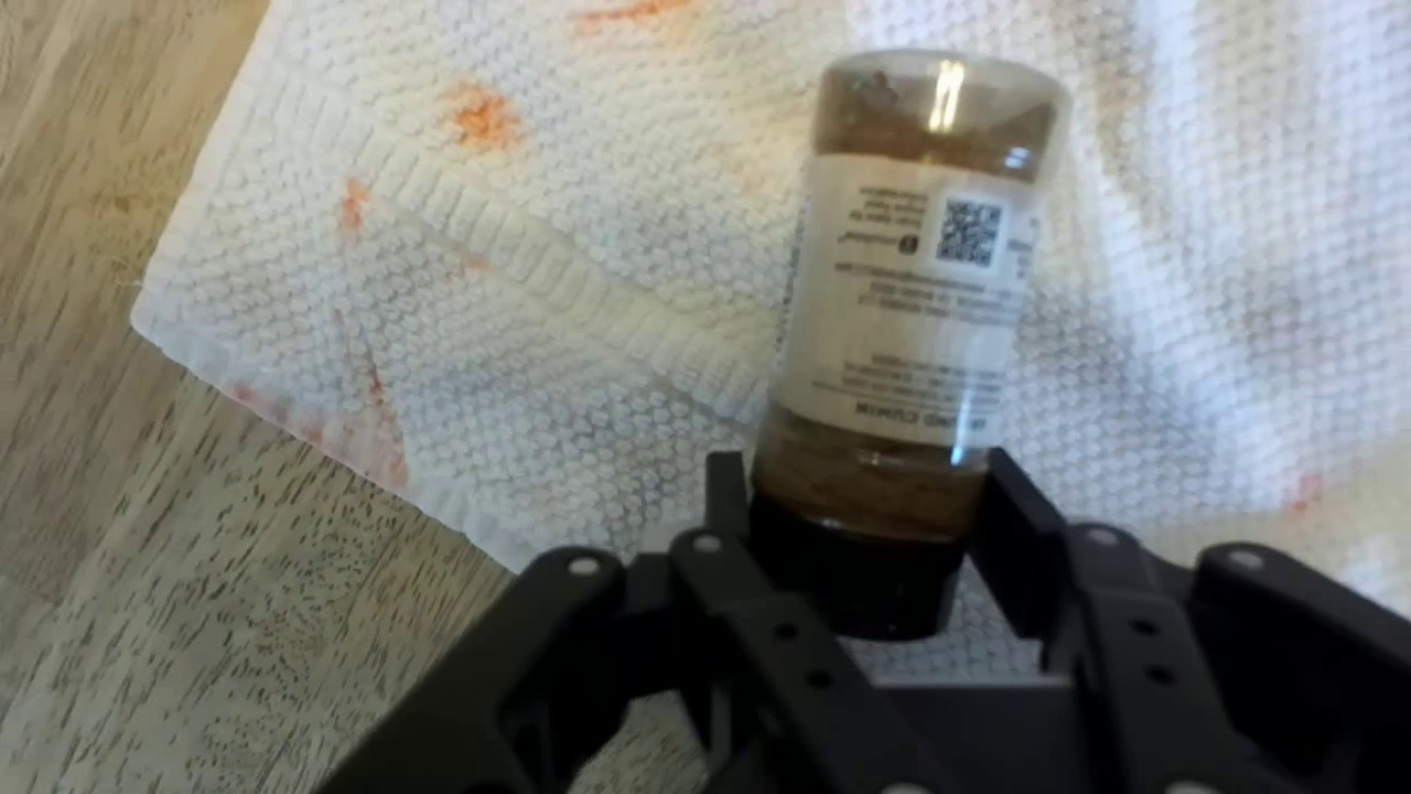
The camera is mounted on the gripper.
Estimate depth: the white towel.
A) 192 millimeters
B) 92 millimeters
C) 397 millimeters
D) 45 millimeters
A

